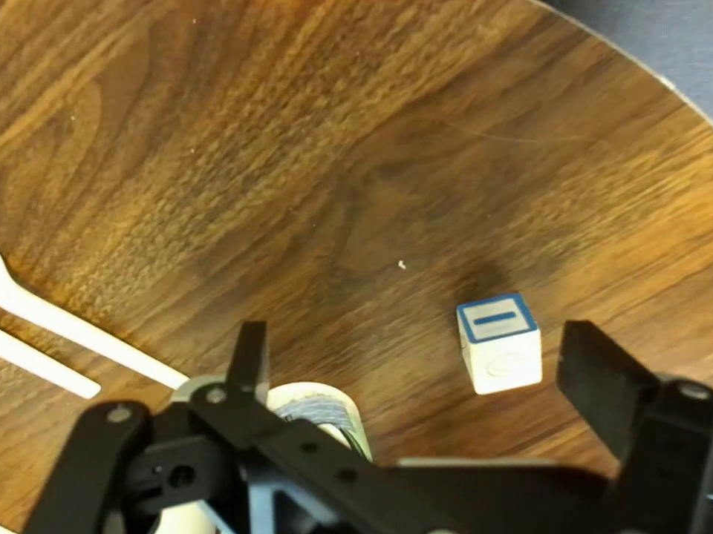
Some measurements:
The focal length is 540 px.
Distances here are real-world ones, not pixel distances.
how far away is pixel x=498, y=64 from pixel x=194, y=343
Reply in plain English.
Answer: Roughly 17.6 centimetres.
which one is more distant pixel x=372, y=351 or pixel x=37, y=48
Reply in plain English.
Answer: Pixel x=372, y=351 lies farther out.
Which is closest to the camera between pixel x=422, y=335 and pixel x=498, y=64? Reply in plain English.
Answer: Pixel x=498, y=64 is closest.
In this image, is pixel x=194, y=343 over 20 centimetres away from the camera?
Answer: Yes
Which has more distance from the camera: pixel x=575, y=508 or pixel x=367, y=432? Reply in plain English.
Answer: pixel x=367, y=432
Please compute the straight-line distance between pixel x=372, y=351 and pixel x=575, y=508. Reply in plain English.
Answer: roughly 18.2 centimetres
